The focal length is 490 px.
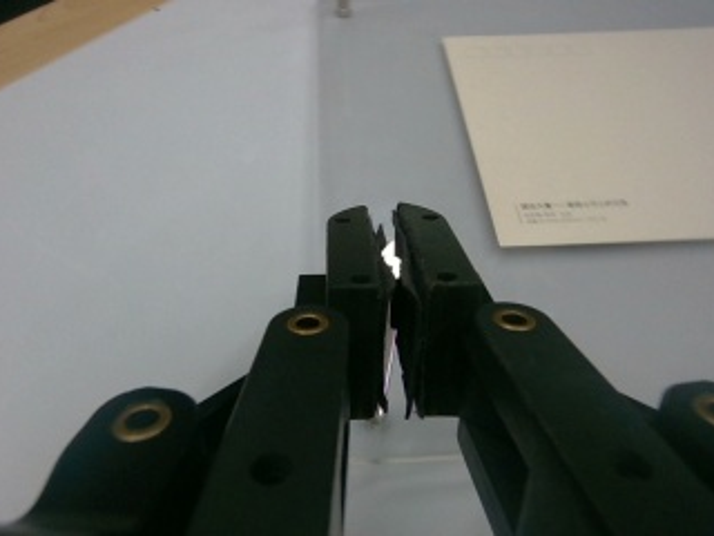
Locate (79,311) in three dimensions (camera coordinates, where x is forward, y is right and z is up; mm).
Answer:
(163, -95, -15)

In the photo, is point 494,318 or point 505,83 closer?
point 494,318

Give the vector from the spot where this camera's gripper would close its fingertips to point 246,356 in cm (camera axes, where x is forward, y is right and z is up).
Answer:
(4.7, -3.9, -3.3)

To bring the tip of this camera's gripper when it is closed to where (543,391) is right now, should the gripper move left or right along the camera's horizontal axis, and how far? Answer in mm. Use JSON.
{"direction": "right", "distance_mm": 21}

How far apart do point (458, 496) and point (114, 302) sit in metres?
0.13

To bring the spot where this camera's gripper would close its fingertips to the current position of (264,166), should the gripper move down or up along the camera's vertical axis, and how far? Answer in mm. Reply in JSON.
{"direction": "up", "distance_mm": 38}

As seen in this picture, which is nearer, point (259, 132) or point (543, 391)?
point (543, 391)

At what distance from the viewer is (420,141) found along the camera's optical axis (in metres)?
0.21

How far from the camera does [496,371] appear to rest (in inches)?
2.74

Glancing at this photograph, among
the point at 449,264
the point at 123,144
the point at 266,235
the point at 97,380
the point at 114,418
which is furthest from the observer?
the point at 123,144

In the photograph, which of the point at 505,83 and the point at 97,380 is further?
the point at 505,83

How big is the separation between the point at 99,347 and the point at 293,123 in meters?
0.12

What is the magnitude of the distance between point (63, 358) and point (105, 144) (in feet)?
0.34

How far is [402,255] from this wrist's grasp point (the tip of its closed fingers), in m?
0.008

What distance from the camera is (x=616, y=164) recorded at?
0.20m

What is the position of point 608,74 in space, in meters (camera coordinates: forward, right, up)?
(0.237, 0.123, 0.095)

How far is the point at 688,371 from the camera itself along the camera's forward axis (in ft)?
0.49

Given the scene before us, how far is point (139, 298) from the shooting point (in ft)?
0.55

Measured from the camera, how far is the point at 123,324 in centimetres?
16.1

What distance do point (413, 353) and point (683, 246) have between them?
0.470 ft

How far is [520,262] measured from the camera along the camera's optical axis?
174mm

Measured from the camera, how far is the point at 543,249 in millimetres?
178

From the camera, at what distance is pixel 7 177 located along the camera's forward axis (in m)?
0.20

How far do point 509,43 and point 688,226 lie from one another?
0.432 feet

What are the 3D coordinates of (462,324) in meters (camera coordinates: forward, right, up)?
(0.085, 0.018, -0.010)

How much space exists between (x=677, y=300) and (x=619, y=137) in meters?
0.08

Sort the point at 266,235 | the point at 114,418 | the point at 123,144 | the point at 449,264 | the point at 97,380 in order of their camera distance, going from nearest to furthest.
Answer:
the point at 114,418 → the point at 449,264 → the point at 97,380 → the point at 266,235 → the point at 123,144
